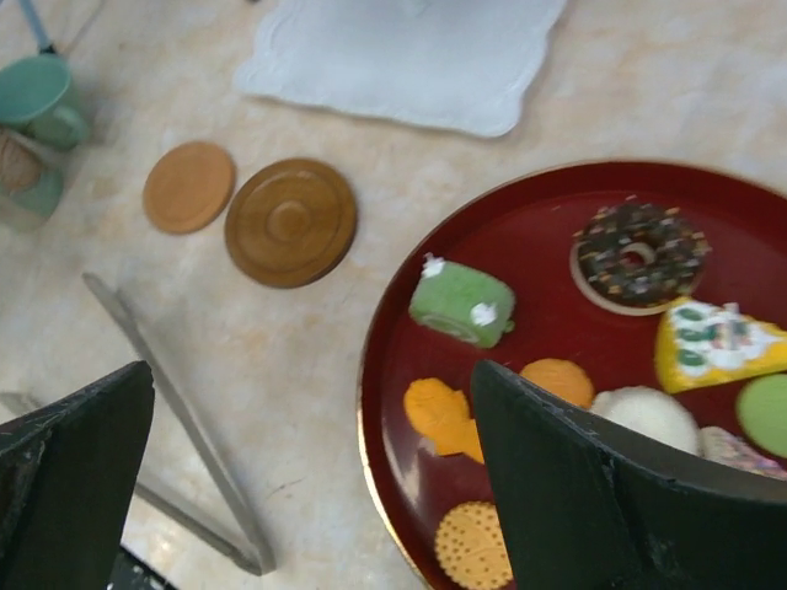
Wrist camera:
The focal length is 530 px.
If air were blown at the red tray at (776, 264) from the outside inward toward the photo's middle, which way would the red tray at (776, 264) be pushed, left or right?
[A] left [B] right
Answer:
[A] left
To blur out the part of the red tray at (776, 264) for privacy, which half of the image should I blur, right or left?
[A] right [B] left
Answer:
[A] right
